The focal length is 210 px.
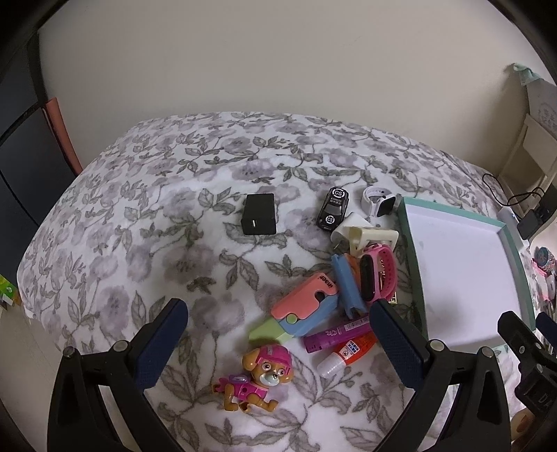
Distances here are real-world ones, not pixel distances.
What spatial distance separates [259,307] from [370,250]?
0.129 meters

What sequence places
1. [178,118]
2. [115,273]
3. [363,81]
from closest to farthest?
[115,273] → [363,81] → [178,118]

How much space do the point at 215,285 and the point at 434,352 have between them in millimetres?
221

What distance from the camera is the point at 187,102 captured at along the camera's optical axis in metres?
0.543

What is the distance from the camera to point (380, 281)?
0.687 feet

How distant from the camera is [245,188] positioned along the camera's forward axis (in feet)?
1.078

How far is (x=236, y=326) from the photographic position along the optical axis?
207mm

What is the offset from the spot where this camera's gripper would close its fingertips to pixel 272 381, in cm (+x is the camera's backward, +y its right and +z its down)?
(-1.9, -0.4, 8.4)

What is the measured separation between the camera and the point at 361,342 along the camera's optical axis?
176 millimetres

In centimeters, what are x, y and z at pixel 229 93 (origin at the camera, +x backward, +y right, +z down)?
(-50.4, -13.8, -42.4)

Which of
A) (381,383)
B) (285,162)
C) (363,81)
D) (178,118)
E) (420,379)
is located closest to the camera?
(420,379)

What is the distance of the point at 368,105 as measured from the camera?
447mm

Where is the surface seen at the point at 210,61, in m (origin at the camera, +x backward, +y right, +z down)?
(-0.431, -0.193, -0.508)

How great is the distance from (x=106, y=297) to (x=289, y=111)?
0.592 metres

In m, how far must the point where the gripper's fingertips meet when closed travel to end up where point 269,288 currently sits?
0.104

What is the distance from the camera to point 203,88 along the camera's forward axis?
1.640 ft

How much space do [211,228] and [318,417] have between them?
0.861 feet

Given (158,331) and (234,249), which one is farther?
(234,249)

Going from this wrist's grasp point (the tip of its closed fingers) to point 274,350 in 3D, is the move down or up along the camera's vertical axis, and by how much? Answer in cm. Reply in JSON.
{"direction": "down", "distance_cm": 6.0}

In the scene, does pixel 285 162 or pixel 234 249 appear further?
pixel 285 162

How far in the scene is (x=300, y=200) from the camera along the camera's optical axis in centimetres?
31.0

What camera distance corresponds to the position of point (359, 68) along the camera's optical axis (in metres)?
0.376

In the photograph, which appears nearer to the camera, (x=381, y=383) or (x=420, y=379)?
(x=420, y=379)

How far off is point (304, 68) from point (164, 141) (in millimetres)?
405

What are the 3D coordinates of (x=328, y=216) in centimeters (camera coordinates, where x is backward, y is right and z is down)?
(-27.2, 6.6, -3.0)

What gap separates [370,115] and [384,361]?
55.9 centimetres

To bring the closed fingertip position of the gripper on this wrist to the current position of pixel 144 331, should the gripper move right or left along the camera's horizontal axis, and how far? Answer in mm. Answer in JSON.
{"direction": "left", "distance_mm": 56}
